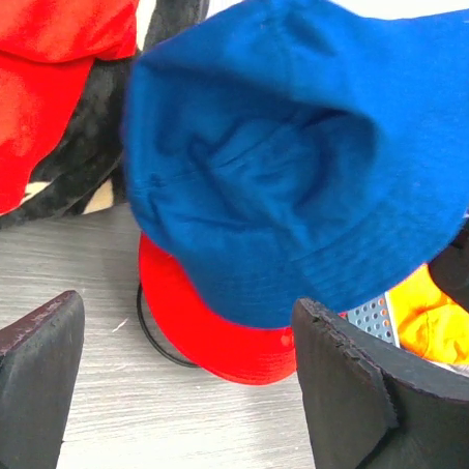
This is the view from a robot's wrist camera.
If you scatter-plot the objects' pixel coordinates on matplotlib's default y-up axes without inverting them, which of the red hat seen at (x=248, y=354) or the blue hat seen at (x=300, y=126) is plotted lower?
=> The blue hat
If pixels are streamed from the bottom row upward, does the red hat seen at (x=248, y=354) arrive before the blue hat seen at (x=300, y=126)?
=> Yes
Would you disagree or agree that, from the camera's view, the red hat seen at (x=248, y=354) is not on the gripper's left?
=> Agree
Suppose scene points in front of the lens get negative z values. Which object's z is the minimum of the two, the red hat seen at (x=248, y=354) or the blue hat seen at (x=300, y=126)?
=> The red hat
